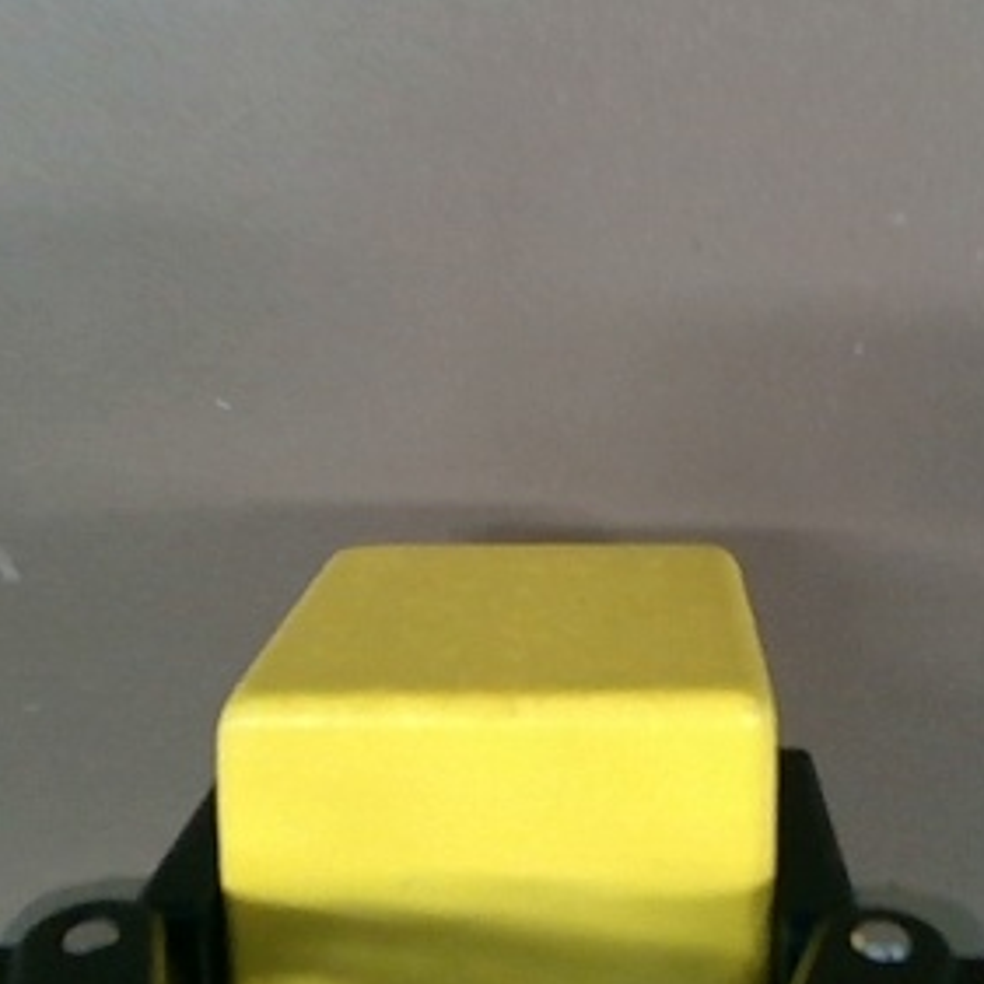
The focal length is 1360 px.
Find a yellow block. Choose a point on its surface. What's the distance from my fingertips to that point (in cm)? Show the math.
Where the fingertips would meet: at (532, 824), depth ≈ 16.4 cm
Yellow block: at (499, 754), depth ≈ 11.9 cm
Forward = object depth − fingertip depth = 11.9 − 16.4 = -4.5 cm
Right of the fingertips ≈ 0.0 cm
Down from the fingertips ≈ -2.3 cm
Total distance = √(forward² + right² + down²) = √((-4.5)² + 0.0² + (-2.3)²) = 5.1 cm
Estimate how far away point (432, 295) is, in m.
0.19
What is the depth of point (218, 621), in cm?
20.5
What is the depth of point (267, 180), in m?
0.19
